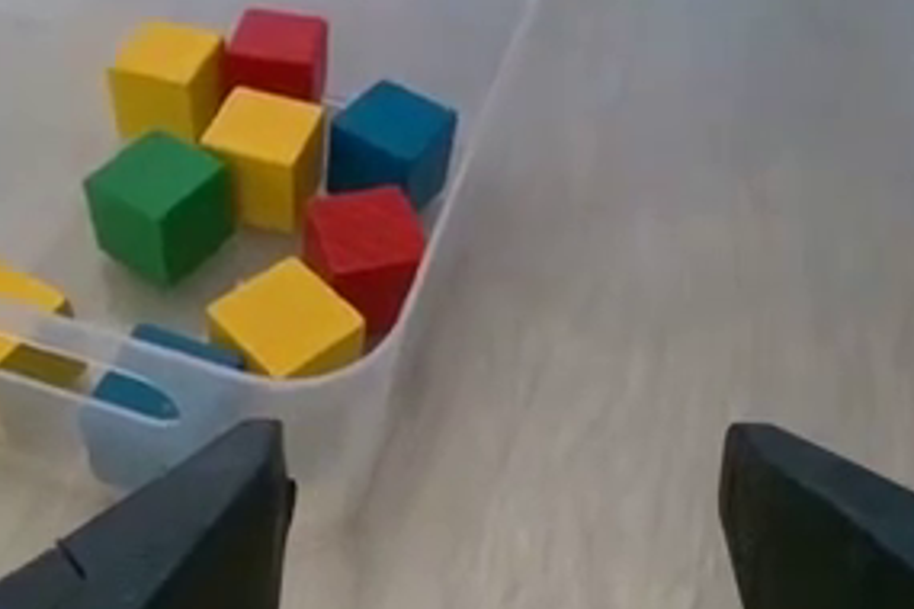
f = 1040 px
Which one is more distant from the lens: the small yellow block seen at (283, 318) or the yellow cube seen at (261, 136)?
yellow cube
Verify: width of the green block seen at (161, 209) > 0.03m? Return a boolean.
true
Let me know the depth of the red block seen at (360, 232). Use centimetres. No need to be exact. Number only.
28
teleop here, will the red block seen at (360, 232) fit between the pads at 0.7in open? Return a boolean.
false
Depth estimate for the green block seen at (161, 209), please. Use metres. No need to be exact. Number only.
0.29
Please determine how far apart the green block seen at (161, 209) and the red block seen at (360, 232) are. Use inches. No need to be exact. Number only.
2
